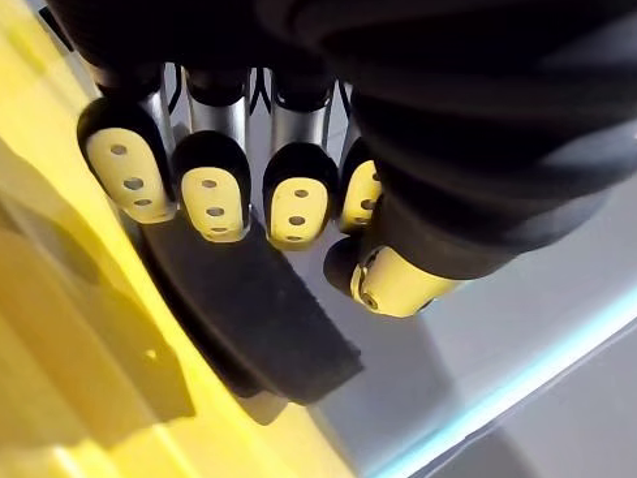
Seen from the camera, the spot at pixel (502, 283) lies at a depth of 815 mm.
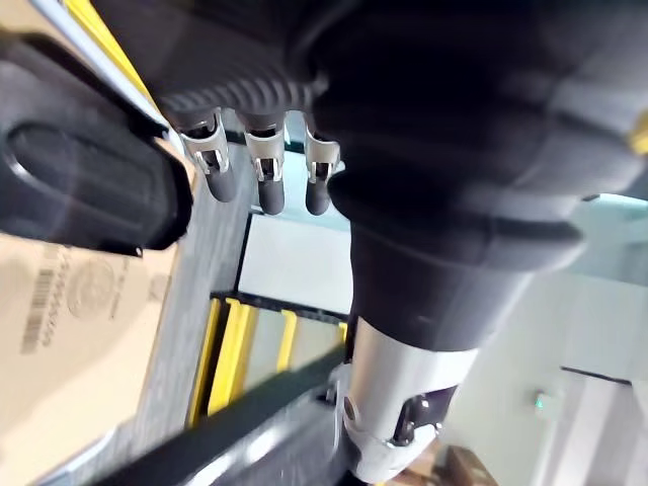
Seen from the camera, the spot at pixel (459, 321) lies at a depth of 73 mm.
